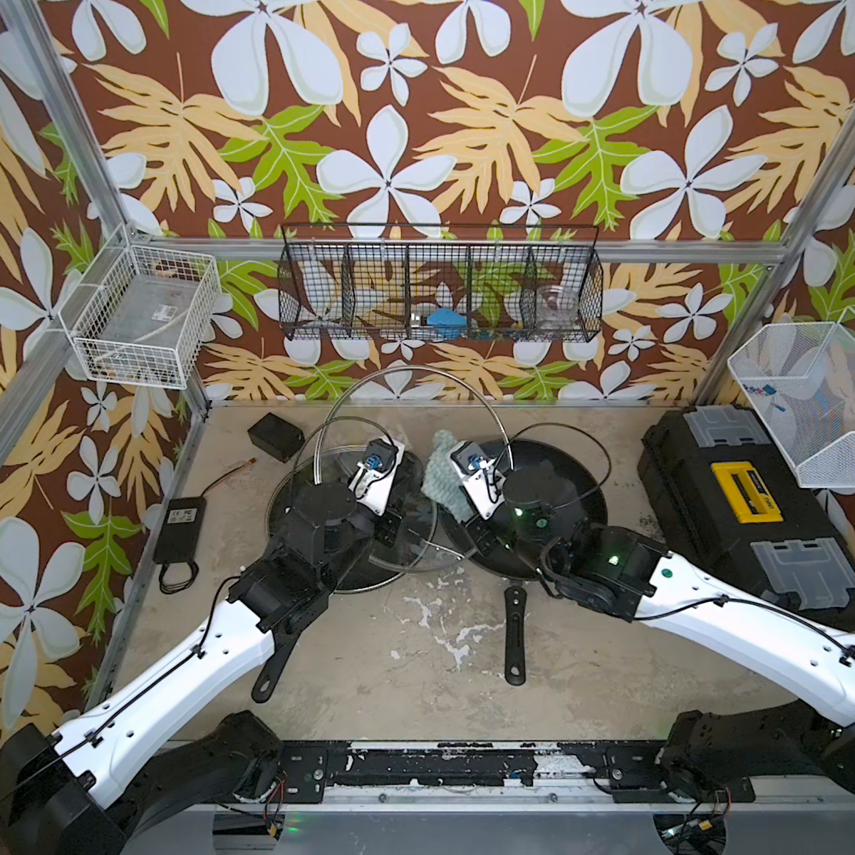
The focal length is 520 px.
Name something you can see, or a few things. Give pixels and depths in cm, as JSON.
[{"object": "white mesh basket", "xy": [845, 410], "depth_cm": 83.2}, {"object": "white wire basket", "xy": [142, 315], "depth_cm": 87.1}, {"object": "black power adapter", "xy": [181, 531], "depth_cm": 100.1}, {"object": "small black box", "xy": [287, 439], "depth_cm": 111.6}, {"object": "blue object in basket", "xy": [449, 322], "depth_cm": 95.2}, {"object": "black wire basket", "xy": [474, 284], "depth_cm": 99.6}]
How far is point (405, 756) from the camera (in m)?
0.778
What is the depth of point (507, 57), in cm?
73.2
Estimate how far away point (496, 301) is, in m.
1.052
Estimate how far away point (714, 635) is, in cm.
46.4
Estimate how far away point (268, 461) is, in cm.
112.4
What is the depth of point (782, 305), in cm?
99.3
